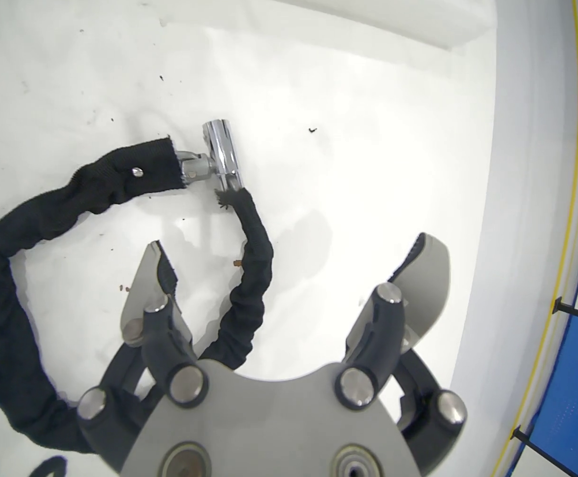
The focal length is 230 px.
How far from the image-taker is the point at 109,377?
2.86 inches

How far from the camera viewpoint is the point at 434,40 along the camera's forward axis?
19.8 centimetres

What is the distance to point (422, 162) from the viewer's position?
0.233 m

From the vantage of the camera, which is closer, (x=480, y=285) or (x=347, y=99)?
(x=347, y=99)

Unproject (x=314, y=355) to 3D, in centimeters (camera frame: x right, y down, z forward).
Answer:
(2.5, 12.0, 23.4)

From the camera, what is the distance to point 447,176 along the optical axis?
24.9 centimetres

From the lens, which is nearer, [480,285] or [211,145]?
[211,145]

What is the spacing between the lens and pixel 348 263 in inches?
8.87

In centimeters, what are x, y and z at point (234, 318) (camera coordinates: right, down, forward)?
(-4.3, 6.2, 17.4)

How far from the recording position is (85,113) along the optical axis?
12.7 centimetres

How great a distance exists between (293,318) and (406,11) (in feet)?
0.914

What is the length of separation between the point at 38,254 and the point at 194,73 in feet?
0.522

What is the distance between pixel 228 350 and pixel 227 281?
0.052m

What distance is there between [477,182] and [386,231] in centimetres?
14.5

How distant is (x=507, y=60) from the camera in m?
0.259

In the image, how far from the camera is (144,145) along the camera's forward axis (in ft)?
0.427

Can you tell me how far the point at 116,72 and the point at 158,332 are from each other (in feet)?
0.529

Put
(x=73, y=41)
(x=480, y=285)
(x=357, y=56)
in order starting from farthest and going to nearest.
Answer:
(x=480, y=285), (x=357, y=56), (x=73, y=41)

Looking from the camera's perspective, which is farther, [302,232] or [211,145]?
[302,232]

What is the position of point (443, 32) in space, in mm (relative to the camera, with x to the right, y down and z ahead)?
(141, -187, 187)

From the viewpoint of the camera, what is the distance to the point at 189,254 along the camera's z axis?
0.169m

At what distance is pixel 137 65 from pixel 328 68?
14.0 cm

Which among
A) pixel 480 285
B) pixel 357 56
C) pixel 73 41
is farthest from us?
pixel 480 285
